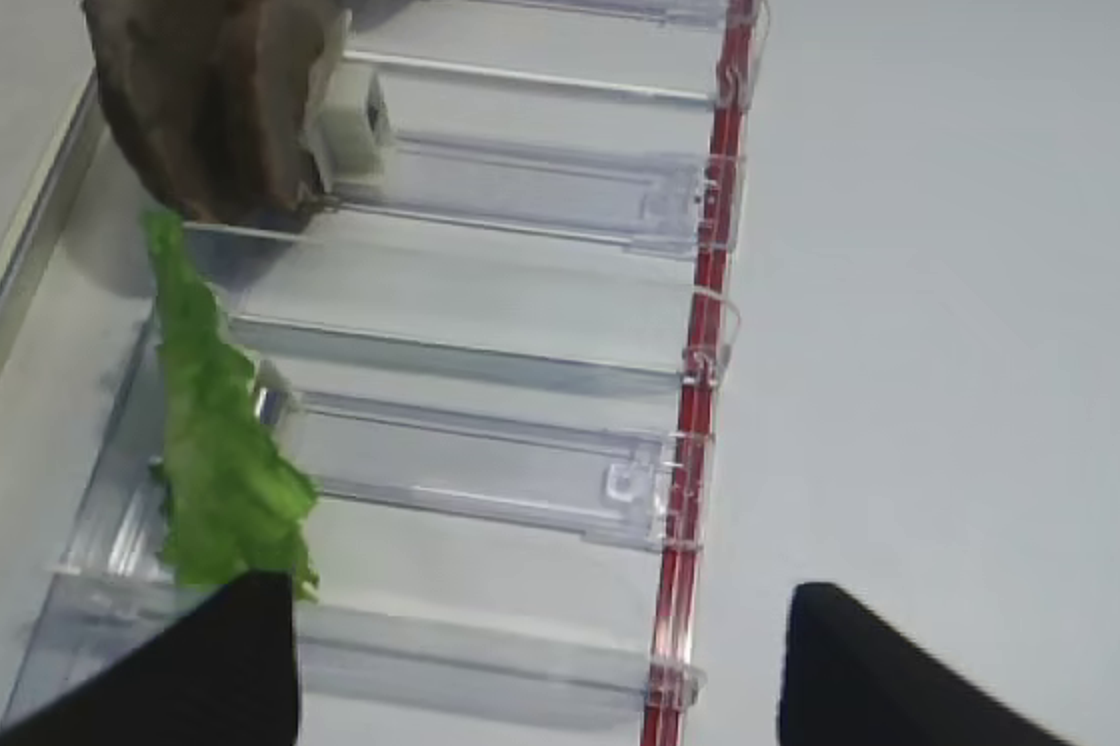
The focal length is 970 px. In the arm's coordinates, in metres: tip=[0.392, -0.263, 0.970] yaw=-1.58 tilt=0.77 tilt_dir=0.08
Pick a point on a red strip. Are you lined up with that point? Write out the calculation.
Red strip: pixel (675, 611)
Going straight down, the gripper lands at: (599, 736)
Gap right in the image: about 0.023 m
Gap up in the image: about 0.035 m
Image right, in the arm's axes = (cos(yaw), sin(yaw)) = (cos(-1.58), sin(-1.58)) = (-0.009, -1.000)
Image up, in the arm's axes = (-sin(yaw), cos(yaw)) = (1.000, -0.009)
Move = gap right * image right + gap up * image up = 0.023 * (-0.009, -1.000) + 0.035 * (1.000, -0.009) = (0.035, -0.023) m
Goal = tip + move = (0.392, -0.263) + (0.035, -0.023) = (0.427, -0.286) m
Length of the move = sqrt(0.035^2 + (-0.023)^2) = 0.042 m
Lined up (within 0.02 m)? 0.042 >= 0.02, so no
